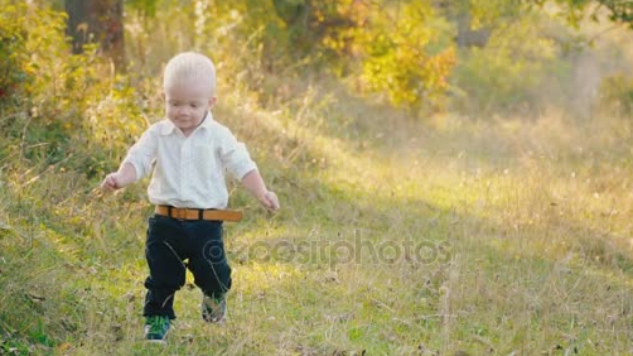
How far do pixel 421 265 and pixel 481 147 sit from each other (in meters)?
12.4

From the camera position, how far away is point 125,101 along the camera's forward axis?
15.0 m

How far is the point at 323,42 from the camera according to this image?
28289 mm

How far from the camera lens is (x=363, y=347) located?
9033mm

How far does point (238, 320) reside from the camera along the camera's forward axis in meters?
9.54

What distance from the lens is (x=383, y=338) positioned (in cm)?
946

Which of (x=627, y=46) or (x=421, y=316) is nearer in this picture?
(x=421, y=316)

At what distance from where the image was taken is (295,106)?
24.0 m

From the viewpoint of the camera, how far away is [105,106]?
48.0 ft

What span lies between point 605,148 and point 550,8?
3062 cm

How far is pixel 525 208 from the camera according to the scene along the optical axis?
14646 millimetres

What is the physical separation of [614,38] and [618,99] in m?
18.4

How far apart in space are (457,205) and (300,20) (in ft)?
40.0

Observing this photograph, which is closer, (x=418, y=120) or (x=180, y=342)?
(x=180, y=342)

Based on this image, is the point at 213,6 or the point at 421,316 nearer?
the point at 421,316

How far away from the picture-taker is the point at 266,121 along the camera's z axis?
18596mm

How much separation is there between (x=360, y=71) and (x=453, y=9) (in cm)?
203

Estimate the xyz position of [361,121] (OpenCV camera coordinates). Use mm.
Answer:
(640, -802, 24837)

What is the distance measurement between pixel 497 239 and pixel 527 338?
486 centimetres

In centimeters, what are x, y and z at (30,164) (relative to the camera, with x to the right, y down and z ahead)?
(-217, -10, 1320)

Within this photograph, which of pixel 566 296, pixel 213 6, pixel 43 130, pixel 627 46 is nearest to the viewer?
pixel 566 296

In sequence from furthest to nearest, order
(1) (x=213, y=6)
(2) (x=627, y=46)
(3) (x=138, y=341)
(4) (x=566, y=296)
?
1. (2) (x=627, y=46)
2. (1) (x=213, y=6)
3. (4) (x=566, y=296)
4. (3) (x=138, y=341)

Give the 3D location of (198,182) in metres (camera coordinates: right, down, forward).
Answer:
(-0.60, 0.02, 8.88)
